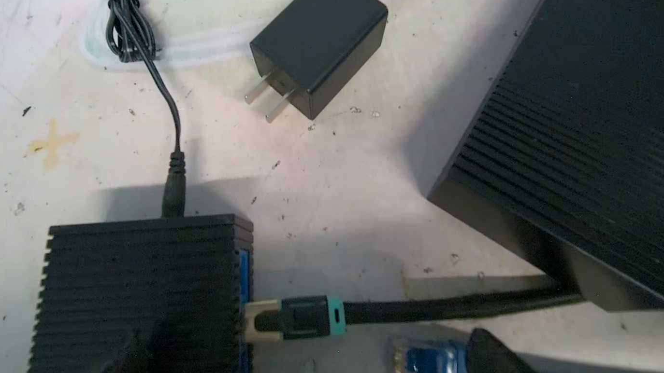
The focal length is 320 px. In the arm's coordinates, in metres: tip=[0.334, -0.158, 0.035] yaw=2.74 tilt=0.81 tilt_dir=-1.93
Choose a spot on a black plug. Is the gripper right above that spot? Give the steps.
Black plug: at (294, 317)
Going straight down, the gripper lands at: (302, 338)
Error right in the image ~ -0.002 m
Error up in the image ~ 0.006 m
Image right, in the arm's axes = (cos(yaw), sin(yaw)) = (cos(2.74), sin(2.74)) = (-0.920, 0.391)
Image up, in the arm's axes = (-sin(yaw), cos(yaw)) = (-0.391, -0.920)
Move = error right * image right + error up * image up = -0.002 * (-0.920, 0.391) + 0.006 * (-0.391, -0.920) = (-0.001, -0.006) m
New position = tip + move = (0.334, -0.158) + (-0.001, -0.006) = (0.333, -0.164) m
Length of the move = sqrt((-0.001)**2 + (-0.006)**2) = 0.006 m
Lined up (within 0.02 m)? 0.006 < 0.02, so yes
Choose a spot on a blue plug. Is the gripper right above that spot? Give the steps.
Blue plug: at (422, 362)
Going straight down, the gripper lands at: (302, 338)
Error right in the image ~ 0.041 m
Error up in the image ~ -0.009 m
Image right, in the arm's axes = (cos(yaw), sin(yaw)) = (cos(2.74), sin(2.74)) = (-0.920, 0.391)
Image up, in the arm's axes = (-sin(yaw), cos(yaw)) = (-0.391, -0.920)
Move = error right * image right + error up * image up = 0.041 * (-0.920, 0.391) + (-0.009) * (-0.391, -0.920) = (-0.034, 0.024) m
New position = tip + move = (0.334, -0.158) + (-0.034, 0.024) = (0.300, -0.134) m
Length of the move = sqrt((-0.034)**2 + 0.024**2) = 0.042 m
Lined up (within 0.02 m)? 0.042 >= 0.02, so no
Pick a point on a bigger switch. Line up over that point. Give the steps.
Bigger switch: at (604, 92)
Going straight down, the gripper lands at: (302, 338)
Error right in the image ~ 0.104 m
Error up in the image ~ 0.071 m
Image right, in the arm's axes = (cos(yaw), sin(yaw)) = (cos(2.74), sin(2.74)) = (-0.920, 0.391)
Image up, in the arm's axes = (-sin(yaw), cos(yaw)) = (-0.391, -0.920)
Move = error right * image right + error up * image up = 0.104 * (-0.920, 0.391) + 0.071 * (-0.391, -0.920) = (-0.123, -0.025) m
New position = tip + move = (0.334, -0.158) + (-0.123, -0.025) = (0.211, -0.183) m
Length of the move = sqrt((-0.123)**2 + (-0.025)**2) = 0.126 m
Lined up before moving (within 0.02 m)? 0.126 >= 0.02, so no
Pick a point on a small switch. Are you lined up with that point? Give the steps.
Small switch: at (143, 281)
Going straight down, the gripper lands at: (302, 338)
Error right in the image ~ -0.050 m
Error up in the image ~ 0.017 m
Image right, in the arm's axes = (cos(yaw), sin(yaw)) = (cos(2.74), sin(2.74)) = (-0.920, 0.391)
Image up, in the arm's axes = (-sin(yaw), cos(yaw)) = (-0.391, -0.920)
Move = error right * image right + error up * image up = -0.050 * (-0.920, 0.391) + 0.017 * (-0.391, -0.920) = (0.039, -0.035) m
New position = tip + move = (0.334, -0.158) + (0.039, -0.035) = (0.373, -0.193) m
Length of the move = sqrt(0.039**2 + (-0.035)**2) = 0.052 m
Lined up (within 0.02 m)? 0.052 >= 0.02, so no
